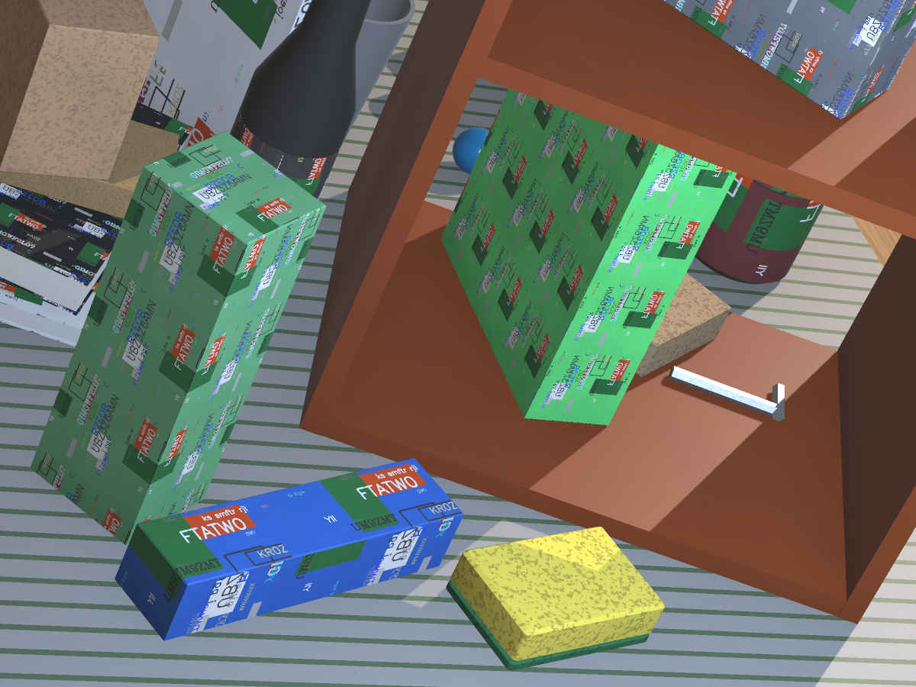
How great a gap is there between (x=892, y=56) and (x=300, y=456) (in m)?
0.386

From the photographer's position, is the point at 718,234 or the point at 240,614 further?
the point at 718,234

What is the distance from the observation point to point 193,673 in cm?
152.7

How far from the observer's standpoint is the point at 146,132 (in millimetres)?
1761

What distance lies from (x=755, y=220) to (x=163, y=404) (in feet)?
1.823

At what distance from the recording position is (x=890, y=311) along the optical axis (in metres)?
1.870

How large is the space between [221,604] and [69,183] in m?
0.287

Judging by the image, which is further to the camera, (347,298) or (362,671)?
(347,298)

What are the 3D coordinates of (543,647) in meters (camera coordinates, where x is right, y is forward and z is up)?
(0.044, 1.617, -0.158)

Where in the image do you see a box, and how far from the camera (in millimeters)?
[575, 251], 1736 millimeters

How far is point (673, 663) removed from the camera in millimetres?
1670

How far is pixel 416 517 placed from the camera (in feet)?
5.320

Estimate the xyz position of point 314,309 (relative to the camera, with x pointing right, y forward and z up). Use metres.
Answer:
(-0.083, 1.806, 0.020)

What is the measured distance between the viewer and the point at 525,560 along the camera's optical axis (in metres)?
1.645

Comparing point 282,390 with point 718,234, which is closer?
point 282,390

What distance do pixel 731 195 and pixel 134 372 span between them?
0.553m

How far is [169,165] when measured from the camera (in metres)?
1.501

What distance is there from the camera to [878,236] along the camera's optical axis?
3706 mm
